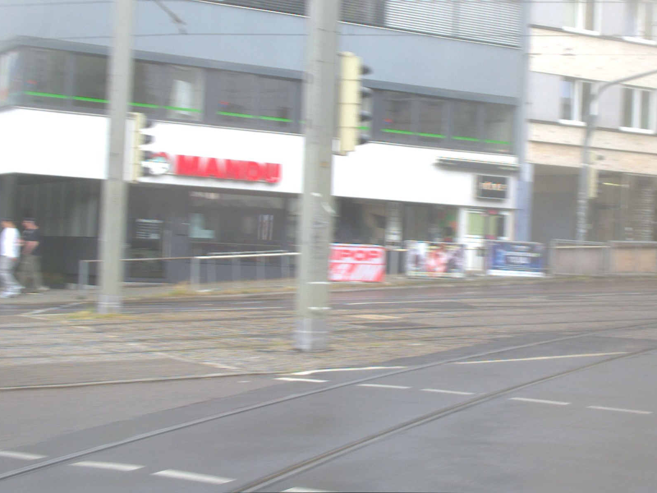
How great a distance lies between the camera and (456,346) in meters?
16.6

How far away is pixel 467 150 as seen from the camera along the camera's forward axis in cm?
3963

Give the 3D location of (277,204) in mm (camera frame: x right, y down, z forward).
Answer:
(-1389, -1131, 38331)

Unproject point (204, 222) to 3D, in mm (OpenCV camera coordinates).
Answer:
(-3263, -624, 37073)

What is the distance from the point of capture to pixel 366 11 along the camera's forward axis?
39255 millimetres

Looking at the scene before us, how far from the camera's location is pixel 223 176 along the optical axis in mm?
35640

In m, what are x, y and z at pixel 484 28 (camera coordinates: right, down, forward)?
(4.42, -6.13, 39.83)

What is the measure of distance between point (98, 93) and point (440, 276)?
1265 centimetres

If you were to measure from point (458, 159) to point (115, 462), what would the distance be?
31.0m

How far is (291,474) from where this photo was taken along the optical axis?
855 cm

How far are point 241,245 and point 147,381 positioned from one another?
24.5 metres

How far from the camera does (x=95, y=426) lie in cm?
1046

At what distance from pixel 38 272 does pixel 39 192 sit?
12.2 metres

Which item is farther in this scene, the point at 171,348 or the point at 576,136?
the point at 576,136

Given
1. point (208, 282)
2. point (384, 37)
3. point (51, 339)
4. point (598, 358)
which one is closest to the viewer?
point (598, 358)

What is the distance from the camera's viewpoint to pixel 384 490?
809 centimetres

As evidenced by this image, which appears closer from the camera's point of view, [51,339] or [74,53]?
[51,339]

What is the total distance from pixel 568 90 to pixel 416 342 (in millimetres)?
25489

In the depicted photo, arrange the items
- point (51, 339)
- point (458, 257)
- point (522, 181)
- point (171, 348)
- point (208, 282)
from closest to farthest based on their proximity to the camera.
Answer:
point (171, 348) < point (51, 339) < point (208, 282) < point (458, 257) < point (522, 181)

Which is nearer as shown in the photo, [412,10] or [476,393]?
[476,393]

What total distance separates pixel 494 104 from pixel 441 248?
6535 mm

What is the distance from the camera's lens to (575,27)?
4154cm

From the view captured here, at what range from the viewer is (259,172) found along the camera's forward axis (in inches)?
1420
